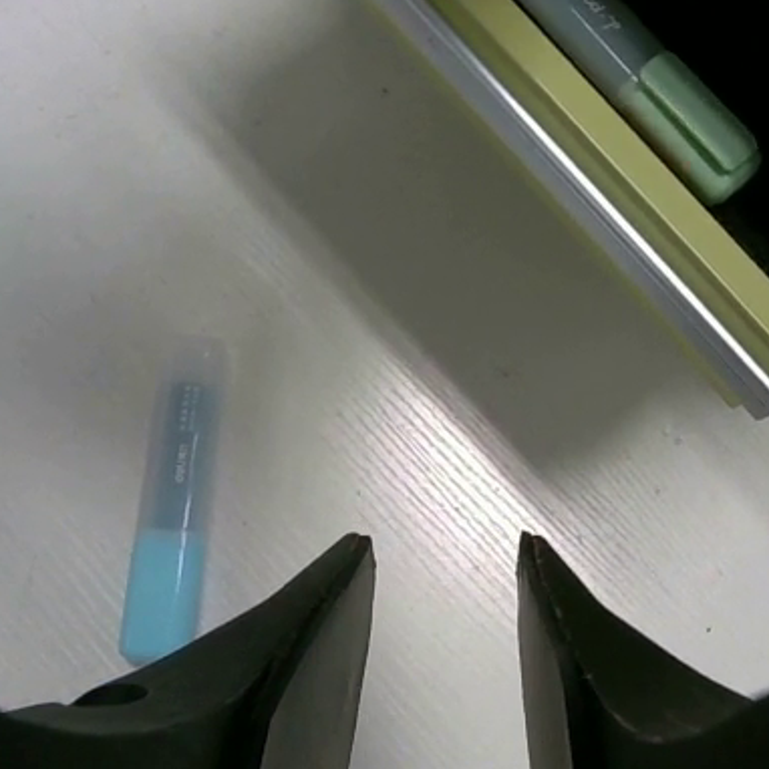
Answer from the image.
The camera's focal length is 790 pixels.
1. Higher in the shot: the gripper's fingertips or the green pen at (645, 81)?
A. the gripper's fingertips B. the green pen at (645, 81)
B.
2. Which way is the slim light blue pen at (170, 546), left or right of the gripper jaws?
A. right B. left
B.
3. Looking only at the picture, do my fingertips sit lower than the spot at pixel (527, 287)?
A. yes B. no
A.
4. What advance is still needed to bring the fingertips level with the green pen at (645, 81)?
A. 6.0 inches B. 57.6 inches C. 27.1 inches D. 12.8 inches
A.
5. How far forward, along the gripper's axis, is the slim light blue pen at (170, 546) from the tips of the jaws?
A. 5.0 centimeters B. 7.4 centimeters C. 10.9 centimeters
B.
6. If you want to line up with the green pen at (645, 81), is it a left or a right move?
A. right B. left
A.
